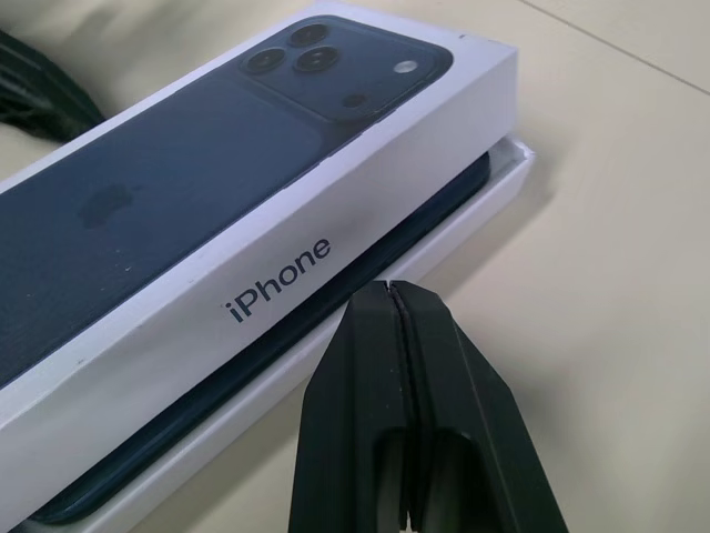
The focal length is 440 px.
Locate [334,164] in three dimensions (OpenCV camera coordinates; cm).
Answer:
(-0.4, -2.3, 10.0)

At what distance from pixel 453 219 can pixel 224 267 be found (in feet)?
0.233

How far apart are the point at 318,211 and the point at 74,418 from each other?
0.064 metres

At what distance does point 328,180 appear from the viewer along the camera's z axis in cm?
9.7

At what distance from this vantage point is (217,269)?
8.8 cm

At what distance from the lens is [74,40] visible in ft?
0.788

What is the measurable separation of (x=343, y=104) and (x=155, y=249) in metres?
0.058

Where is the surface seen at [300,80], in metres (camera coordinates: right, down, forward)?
(-0.015, -0.053, 0.127)

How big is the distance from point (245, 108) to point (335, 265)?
0.054 meters

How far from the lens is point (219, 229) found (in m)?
0.094

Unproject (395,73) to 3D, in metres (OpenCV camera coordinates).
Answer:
(0.012, -0.052, 0.119)

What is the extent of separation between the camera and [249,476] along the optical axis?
0.123 meters

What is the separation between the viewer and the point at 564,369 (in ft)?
0.415

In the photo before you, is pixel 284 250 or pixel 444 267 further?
pixel 444 267

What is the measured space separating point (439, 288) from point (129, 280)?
0.095 metres

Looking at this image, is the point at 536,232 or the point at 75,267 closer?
the point at 75,267

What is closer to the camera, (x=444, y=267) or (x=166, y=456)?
(x=166, y=456)

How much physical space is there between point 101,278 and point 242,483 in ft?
0.228

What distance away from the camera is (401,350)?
6.9 centimetres

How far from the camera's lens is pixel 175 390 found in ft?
0.318

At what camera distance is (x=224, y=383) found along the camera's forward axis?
105 millimetres
